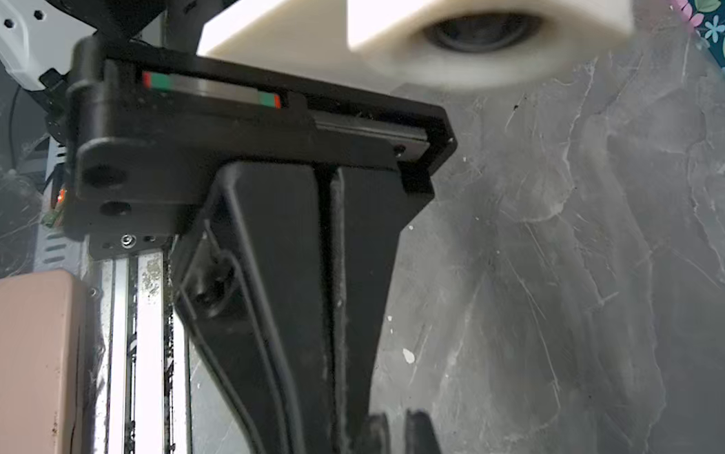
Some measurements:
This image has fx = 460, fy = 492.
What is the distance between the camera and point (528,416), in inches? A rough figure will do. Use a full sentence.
Point (528,416) is at a depth of 17 in.
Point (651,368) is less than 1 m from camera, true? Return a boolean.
true
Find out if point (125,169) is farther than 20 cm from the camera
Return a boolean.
false
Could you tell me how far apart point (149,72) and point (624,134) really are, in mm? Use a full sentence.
The 3D distance between point (149,72) and point (624,134) comes to 584 mm.
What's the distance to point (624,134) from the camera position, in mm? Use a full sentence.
The camera sees point (624,134) at a depth of 545 mm.
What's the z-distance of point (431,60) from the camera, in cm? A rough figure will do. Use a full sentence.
From where the picture was taken, point (431,60) is about 7 cm away.
